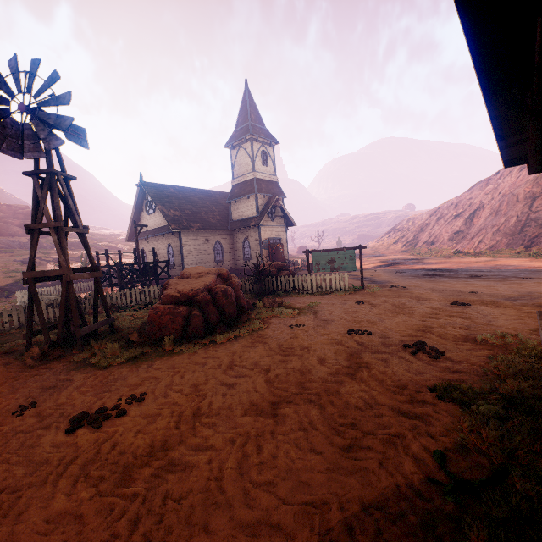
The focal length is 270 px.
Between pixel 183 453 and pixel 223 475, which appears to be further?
pixel 183 453

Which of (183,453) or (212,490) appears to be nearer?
(212,490)

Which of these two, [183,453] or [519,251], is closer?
[183,453]

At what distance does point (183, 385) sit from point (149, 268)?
1664cm

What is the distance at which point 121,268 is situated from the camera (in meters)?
19.6

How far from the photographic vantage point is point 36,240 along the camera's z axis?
26.1ft

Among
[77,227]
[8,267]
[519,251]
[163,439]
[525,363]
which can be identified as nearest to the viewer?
[163,439]

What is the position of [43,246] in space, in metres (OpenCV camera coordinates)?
(-36.94, -3.92, 44.03)

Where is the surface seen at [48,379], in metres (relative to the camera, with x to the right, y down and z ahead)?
(-5.00, 2.45, 6.10)

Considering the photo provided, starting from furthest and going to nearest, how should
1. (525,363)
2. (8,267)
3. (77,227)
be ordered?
(8,267)
(77,227)
(525,363)

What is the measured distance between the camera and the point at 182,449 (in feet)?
11.4

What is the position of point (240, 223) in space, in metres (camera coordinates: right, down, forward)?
(-3.06, -4.65, 26.80)

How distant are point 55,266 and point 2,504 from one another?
126 feet

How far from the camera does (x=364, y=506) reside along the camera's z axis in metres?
2.54

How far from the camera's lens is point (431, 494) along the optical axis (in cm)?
258

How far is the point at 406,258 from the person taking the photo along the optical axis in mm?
34219

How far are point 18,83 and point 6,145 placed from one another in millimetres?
1750

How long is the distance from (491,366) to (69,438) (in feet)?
23.1

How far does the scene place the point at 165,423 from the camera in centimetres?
405

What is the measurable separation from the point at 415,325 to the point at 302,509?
643 cm

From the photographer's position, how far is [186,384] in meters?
5.32

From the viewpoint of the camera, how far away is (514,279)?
13.6m

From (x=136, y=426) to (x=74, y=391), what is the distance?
2358 millimetres
